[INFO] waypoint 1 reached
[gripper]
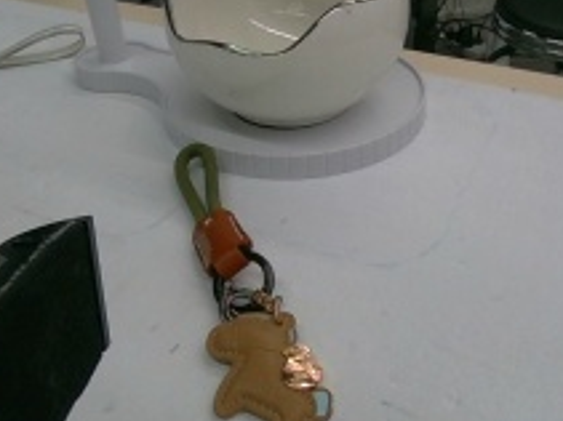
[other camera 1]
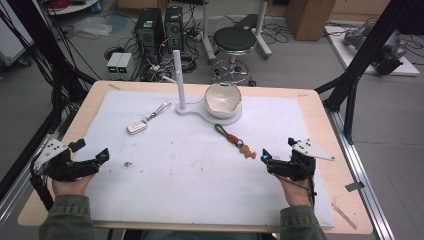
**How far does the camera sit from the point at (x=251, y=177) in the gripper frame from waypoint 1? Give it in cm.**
Roughly 32.1 cm

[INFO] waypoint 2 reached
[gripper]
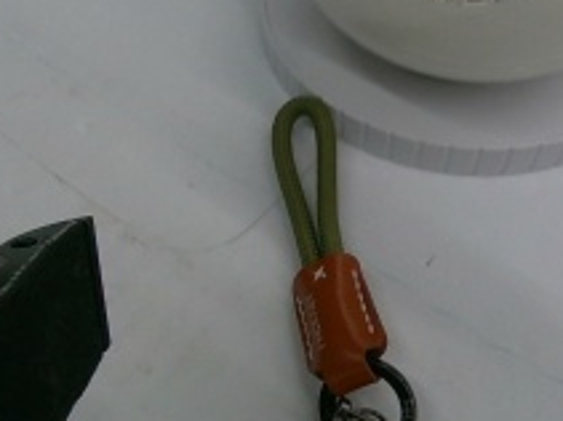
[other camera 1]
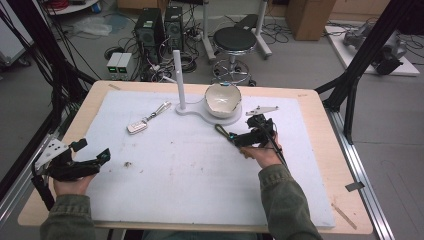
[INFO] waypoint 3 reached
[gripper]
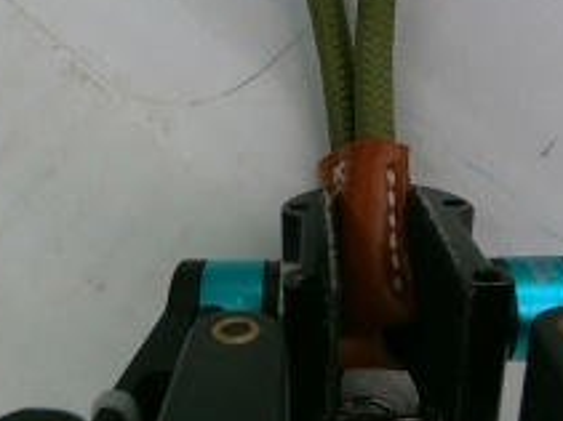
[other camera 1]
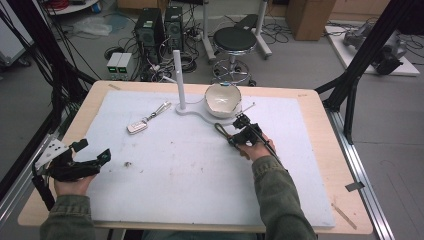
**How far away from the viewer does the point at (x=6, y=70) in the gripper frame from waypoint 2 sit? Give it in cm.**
Roughly 24.8 cm

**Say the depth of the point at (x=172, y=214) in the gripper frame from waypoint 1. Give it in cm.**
Roughly 30.0 cm

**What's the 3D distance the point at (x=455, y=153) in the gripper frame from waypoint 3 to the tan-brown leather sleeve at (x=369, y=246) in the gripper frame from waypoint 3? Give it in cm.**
Roughly 4.0 cm

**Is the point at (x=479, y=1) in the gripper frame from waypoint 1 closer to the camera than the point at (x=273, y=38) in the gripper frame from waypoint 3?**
No

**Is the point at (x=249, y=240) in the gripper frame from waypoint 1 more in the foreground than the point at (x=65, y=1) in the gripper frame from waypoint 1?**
Yes

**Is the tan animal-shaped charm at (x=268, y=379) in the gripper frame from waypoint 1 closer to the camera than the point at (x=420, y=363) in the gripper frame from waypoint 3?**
No

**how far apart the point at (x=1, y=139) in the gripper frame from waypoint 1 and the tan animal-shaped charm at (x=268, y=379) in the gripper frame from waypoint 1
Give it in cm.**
Roughly 25.7 cm

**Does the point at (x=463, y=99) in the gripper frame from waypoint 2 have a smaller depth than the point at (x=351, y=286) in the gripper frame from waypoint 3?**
No

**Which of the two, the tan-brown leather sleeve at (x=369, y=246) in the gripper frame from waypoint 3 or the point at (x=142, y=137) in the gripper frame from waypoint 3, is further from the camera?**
The point at (x=142, y=137) in the gripper frame from waypoint 3

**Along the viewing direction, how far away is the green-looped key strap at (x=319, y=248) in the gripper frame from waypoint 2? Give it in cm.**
Roughly 18.6 cm

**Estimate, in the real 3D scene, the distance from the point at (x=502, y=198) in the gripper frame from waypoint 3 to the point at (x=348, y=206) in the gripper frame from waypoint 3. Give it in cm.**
Roughly 4.1 cm

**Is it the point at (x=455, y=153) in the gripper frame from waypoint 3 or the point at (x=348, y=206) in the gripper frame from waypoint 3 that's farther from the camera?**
The point at (x=455, y=153) in the gripper frame from waypoint 3

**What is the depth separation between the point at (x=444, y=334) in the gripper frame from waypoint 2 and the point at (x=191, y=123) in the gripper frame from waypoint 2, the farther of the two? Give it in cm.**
Roughly 5.1 cm

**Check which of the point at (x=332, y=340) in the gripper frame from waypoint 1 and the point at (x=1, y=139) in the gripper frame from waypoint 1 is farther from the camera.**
The point at (x=1, y=139) in the gripper frame from waypoint 1

